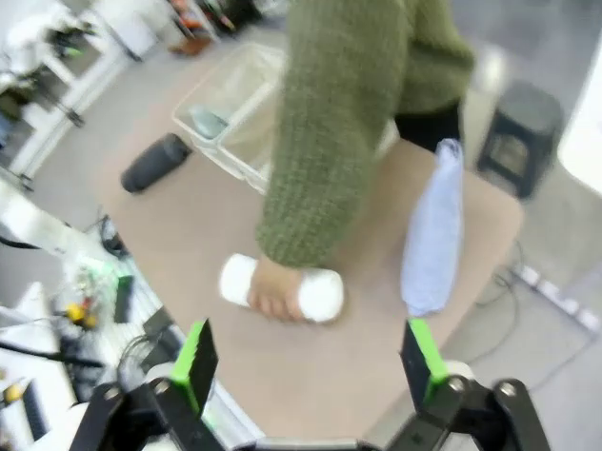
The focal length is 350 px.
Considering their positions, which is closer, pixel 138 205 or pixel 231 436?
pixel 231 436

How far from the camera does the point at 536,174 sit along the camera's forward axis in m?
1.24

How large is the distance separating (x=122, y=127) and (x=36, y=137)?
1.66 meters

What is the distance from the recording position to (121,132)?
286.0 cm

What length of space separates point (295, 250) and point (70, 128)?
4.39m

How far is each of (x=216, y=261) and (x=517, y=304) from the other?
120.7cm

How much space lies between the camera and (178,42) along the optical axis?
3364mm

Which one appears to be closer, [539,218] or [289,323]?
[289,323]

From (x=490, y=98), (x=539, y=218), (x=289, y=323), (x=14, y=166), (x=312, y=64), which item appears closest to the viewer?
(x=312, y=64)

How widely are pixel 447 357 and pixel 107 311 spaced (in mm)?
1263

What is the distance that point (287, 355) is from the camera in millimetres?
571

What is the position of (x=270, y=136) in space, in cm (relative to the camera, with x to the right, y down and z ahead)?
(-6.8, -19.7, 74.7)

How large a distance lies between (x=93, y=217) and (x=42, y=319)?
1.70 m

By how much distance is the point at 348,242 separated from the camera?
624mm

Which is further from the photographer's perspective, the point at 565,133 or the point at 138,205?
the point at 565,133

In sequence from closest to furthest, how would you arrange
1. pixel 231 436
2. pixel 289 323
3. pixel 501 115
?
pixel 289 323 → pixel 231 436 → pixel 501 115

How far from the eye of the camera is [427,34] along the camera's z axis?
489mm

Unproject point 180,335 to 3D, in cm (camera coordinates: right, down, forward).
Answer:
(-31.1, 28.2, 82.8)

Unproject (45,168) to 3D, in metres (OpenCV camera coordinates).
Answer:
(-3.093, -0.708, 3.349)

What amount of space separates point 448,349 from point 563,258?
2.186 feet

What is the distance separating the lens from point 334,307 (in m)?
0.53

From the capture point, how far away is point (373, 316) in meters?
0.55

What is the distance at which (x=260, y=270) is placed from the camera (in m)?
0.55
